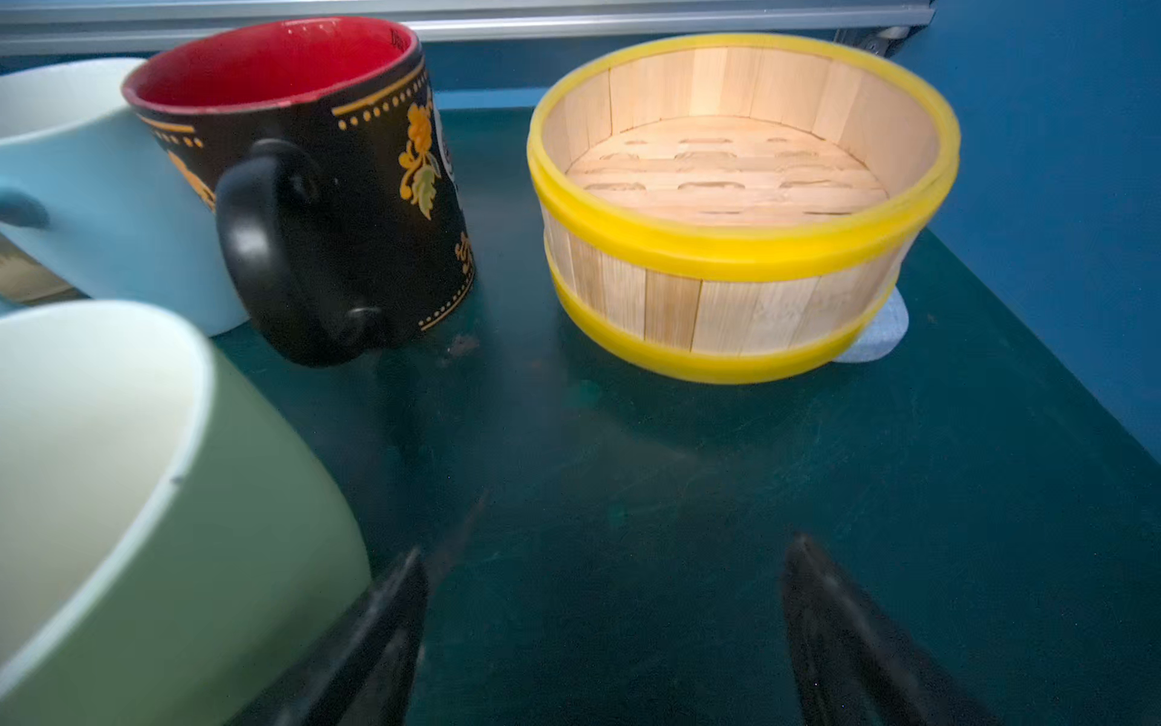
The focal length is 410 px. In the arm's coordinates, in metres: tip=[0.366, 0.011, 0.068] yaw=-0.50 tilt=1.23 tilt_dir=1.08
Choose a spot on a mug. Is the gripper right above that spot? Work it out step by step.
Mug: at (292, 117)
Going straight down, the gripper lands at: (584, 626)
Error right in the picture ≈ -0.099 m
Error up in the picture ≈ 0.113 m
Picture right, in the arm's axes = (cos(yaw), sin(yaw)) = (cos(-0.50), sin(-0.50)) = (0.878, -0.479)
Picture up, in the arm's axes = (-sin(yaw), cos(yaw)) = (0.479, 0.878)
Move = error right × picture right + error up × picture up = -0.099 × (0.878, -0.479) + 0.113 × (0.479, 0.878) = (-0.033, 0.147) m
Goal = tip + move = (0.366, 0.011) + (-0.033, 0.147) = (0.333, 0.158) m
Distance to move = √((-0.033)² + 0.147²) = 0.151 m
Lined up (within 0.02 m)? 0.151 ≥ 0.02, so no
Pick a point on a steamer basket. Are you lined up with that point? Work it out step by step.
Steamer basket: at (744, 167)
Going straight down, the gripper lands at: (584, 626)
Error right in the picture ≈ 0.081 m
Error up in the picture ≈ 0.177 m
Picture right, in the arm's axes = (cos(yaw), sin(yaw)) = (cos(-0.50), sin(-0.50)) = (0.878, -0.479)
Picture up, in the arm's axes = (-sin(yaw), cos(yaw)) = (0.479, 0.878)
Move = error right × picture right + error up × picture up = 0.081 × (0.878, -0.479) + 0.177 × (0.479, 0.878) = (0.156, 0.117) m
Goal = tip + move = (0.366, 0.011) + (0.156, 0.117) = (0.522, 0.128) m
Distance to move = √(0.156² + 0.117²) = 0.195 m
Lined up (within 0.02 m)? 0.195 ≥ 0.02, so no
